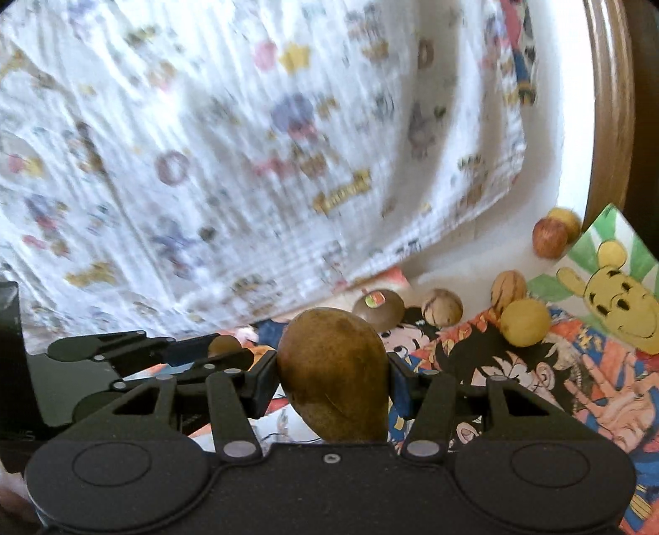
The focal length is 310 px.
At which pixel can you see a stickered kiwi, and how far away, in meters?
(379, 309), 0.348 meters

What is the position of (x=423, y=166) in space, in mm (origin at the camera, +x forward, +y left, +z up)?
(353, -112, 123)

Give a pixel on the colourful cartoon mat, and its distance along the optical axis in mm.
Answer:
(579, 392), 230 mm

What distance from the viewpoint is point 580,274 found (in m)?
0.367

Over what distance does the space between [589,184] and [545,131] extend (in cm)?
12.1

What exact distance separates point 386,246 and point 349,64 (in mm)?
222

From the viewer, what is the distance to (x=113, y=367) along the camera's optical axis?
16.4 cm

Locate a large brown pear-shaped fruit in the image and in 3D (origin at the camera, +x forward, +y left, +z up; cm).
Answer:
(335, 371), at (11.2, -0.2, -3.9)

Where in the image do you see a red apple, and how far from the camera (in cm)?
[548,238], 39.9 cm

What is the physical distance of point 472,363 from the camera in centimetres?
30.5

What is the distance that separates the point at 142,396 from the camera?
0.073m

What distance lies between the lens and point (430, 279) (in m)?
0.436

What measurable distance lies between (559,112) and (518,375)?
1.443 feet

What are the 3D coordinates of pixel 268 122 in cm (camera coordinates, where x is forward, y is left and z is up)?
(26.6, 5.7, 13.6)

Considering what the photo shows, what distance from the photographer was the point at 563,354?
0.273 metres

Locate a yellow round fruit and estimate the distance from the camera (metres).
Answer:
(525, 322), 0.287 metres

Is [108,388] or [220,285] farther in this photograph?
[220,285]

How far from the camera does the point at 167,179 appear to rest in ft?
0.875

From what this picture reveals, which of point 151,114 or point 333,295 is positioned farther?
point 333,295

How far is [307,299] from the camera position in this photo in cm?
39.0

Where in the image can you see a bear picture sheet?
(621,297)

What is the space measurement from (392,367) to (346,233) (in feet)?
0.798

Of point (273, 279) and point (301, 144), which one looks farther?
point (273, 279)
